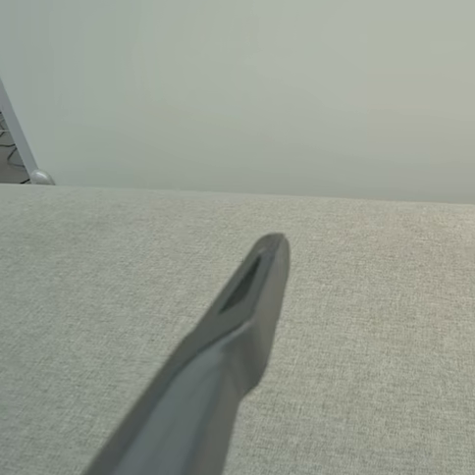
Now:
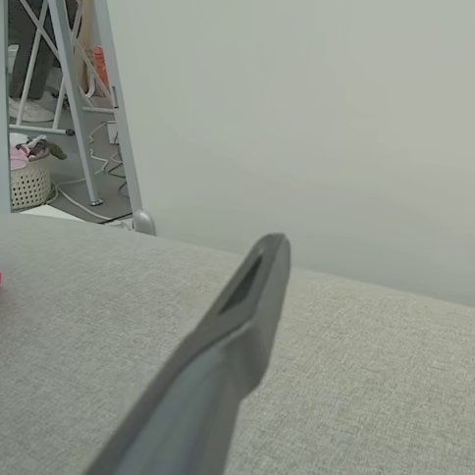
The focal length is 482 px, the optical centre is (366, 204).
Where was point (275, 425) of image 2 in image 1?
[186, 297]
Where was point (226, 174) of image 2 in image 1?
[116, 119]
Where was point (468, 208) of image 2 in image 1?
[345, 117]
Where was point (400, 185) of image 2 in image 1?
[283, 106]
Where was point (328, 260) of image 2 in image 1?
[231, 185]
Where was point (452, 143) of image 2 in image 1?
[321, 60]
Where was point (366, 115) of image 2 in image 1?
[239, 43]
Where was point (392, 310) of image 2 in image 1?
[280, 207]
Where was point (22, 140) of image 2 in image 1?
out of view
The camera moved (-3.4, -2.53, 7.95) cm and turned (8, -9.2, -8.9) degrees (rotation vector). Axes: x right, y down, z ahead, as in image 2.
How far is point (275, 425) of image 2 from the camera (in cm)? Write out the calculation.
Same point in image 1: (186, 297)
Lens distortion: small
With the camera's turn undone = (186, 297) rotated by (-8, 9.2, 8.9) degrees = (248, 340)
Shift in y = 340 - 425 = -85 px
Pixels from centre = 340 - 204 = 136 px
Depth = (focal length * move down - pixels from centre * move ahead) / shift = (482 * (-2.53) - 136 * 7.95) / (-85) = (-1219.46 - 1081.2) / (-85) = -2300.66 / (-85) = 27.1 cm
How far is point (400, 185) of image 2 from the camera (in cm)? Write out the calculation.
Same point in image 1: (283, 106)
Lens distortion: small
With the camera's turn undone = (283, 106) rotated by (-8, 9.2, 8.9) degrees = (372, 170)
Shift in x = 372 - 400 = -28 px
Pixels from centre = 372 - 366 = 6 px
Depth = (focal length * move right - pixels from centre * move ahead) / shift = (482 * (-3.4) - 6 * 7.95) / (-28) = (-1638.8 - 47.7) / (-28) = -1686.5 / (-28) = 60.2 cm
